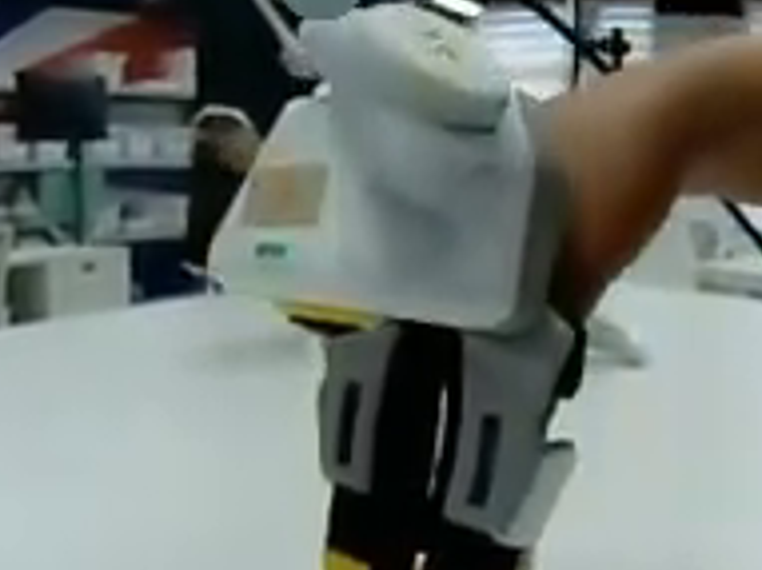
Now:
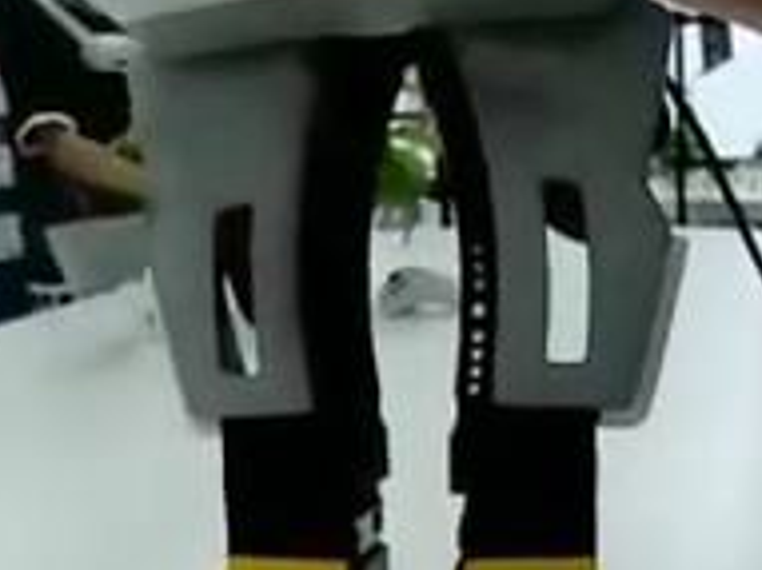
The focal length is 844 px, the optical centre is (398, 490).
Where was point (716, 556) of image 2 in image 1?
out of view
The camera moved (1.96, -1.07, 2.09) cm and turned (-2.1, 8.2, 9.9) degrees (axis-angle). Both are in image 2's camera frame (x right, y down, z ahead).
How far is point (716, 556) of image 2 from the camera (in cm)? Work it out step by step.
Same point in image 1: out of view, so can't triangulate
Estimated depth ≈ 36.3 cm
